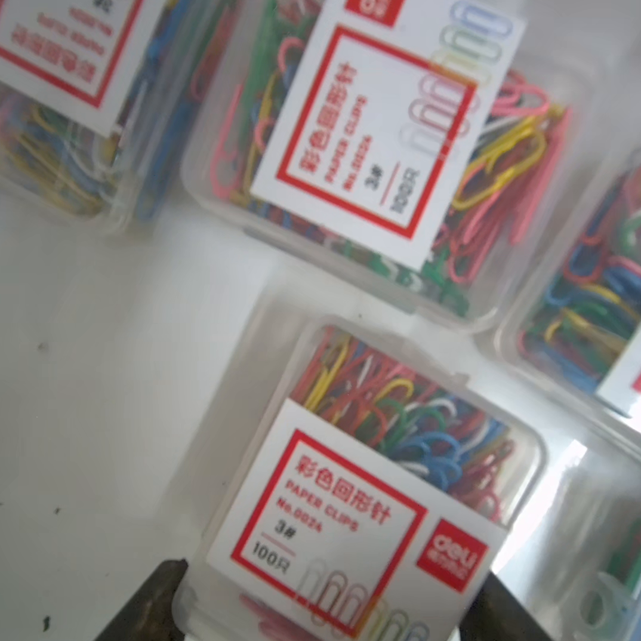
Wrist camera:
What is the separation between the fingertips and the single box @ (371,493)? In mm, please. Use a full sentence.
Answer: From the fingertips, the distance to the single box @ (371,493) comes to 32 mm.
